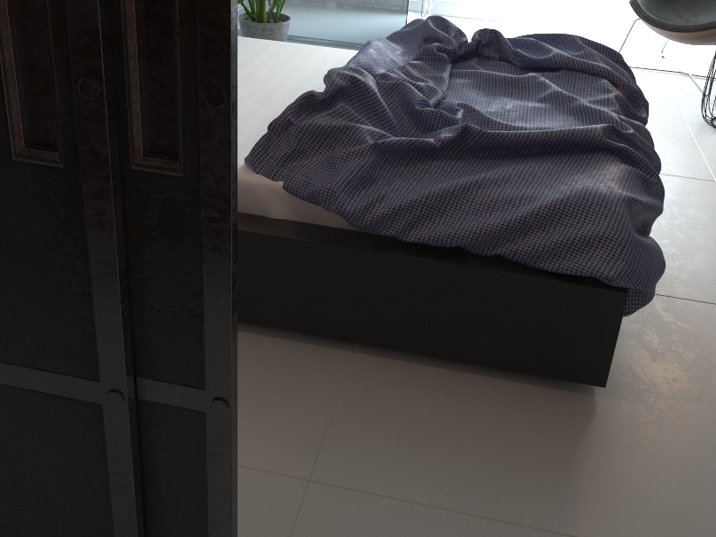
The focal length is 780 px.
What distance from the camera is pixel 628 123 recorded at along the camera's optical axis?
246cm

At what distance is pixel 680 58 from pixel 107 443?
5236 millimetres

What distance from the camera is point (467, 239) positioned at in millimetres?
2026

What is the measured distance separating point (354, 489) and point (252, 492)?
0.23m

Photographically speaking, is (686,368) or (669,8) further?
(669,8)

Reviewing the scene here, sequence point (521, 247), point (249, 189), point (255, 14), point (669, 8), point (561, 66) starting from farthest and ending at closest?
point (669, 8) > point (255, 14) > point (561, 66) > point (249, 189) > point (521, 247)

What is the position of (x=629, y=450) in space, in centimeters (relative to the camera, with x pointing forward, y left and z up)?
(199, -67, -44)

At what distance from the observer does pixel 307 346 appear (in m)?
2.26

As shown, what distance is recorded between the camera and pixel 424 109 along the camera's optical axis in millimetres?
2364

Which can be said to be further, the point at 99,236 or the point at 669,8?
the point at 669,8

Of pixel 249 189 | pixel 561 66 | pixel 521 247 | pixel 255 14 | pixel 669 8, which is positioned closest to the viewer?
pixel 521 247

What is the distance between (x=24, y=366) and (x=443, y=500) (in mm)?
1088

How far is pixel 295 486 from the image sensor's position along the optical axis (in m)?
1.82

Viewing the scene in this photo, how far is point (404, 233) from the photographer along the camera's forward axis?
208 cm

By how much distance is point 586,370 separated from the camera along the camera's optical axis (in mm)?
2116

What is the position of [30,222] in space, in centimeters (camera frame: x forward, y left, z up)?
(89, 37, 5)

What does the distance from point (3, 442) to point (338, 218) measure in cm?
121

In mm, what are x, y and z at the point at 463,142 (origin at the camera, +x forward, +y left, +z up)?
(2237, -306, 364)

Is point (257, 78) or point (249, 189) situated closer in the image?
point (249, 189)

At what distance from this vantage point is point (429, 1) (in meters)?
5.93

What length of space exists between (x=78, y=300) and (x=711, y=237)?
8.76 feet

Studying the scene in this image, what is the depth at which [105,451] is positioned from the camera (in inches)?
41.2

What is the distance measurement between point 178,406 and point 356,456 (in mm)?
967
